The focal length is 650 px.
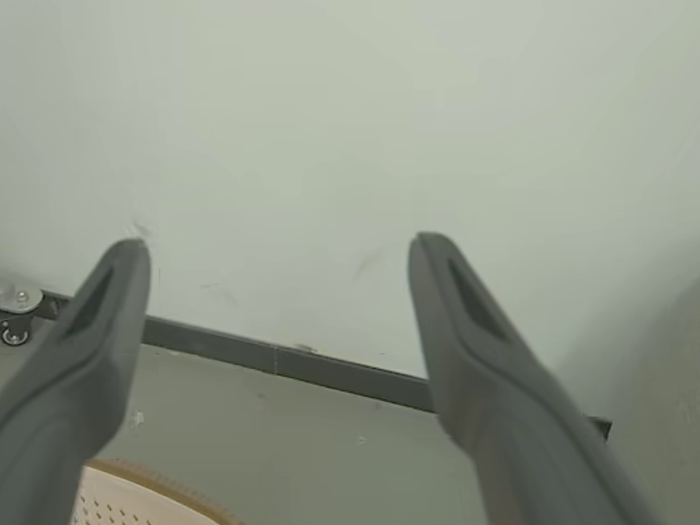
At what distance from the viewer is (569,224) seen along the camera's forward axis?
57.8 cm

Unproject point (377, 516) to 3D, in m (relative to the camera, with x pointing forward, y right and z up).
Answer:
(0.663, 0.026, -0.249)

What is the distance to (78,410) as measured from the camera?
0.077m

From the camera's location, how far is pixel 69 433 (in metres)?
0.074

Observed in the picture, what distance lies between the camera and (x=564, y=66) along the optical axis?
503 mm

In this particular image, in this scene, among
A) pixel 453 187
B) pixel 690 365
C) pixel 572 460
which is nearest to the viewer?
pixel 572 460

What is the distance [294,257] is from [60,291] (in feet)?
1.104

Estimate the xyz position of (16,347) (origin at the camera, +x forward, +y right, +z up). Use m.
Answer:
(0.800, -0.433, -0.112)

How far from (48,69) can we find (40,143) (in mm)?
91

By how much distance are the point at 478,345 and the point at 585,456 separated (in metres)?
0.018

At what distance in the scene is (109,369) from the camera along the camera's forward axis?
8.1 centimetres

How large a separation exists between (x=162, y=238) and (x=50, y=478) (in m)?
0.653

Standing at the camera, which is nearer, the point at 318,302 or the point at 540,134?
the point at 540,134

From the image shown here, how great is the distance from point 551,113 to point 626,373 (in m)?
0.272

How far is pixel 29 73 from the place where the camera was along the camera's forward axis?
2.018 feet

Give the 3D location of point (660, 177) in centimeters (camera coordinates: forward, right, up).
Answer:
(53.5, 23.6, 6.6)

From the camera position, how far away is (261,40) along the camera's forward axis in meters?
0.542

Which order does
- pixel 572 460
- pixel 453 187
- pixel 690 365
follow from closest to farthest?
pixel 572 460 → pixel 690 365 → pixel 453 187

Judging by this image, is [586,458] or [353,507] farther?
[353,507]

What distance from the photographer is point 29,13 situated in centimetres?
57.6

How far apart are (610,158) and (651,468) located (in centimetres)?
22.8

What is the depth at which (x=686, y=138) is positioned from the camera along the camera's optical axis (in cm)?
51.2
